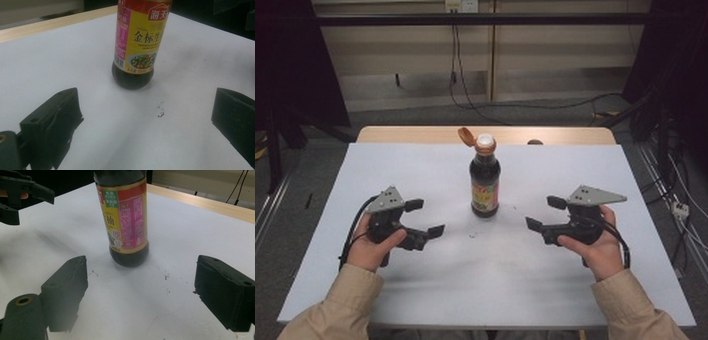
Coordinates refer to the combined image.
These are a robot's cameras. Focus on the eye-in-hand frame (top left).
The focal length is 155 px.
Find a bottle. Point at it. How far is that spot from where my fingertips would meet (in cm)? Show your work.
Where the fingertips would meet: at (143, 95), depth ≈ 11.4 cm
Bottle: at (138, 43), depth ≈ 18.2 cm
Ahead = object depth − fingertip depth = 18.2 − 11.4 = 6.8 cm
Right of the fingertips ≈ 0.0 cm
Down from the fingertips ≈ -5.7 cm
Straight-line distance = √(ahead² + right² + down²) = √(6.8² + 0.0² + (-5.7)²) = 8.9 cm
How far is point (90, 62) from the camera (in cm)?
27.4
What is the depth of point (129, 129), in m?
0.187
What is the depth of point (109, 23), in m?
0.406
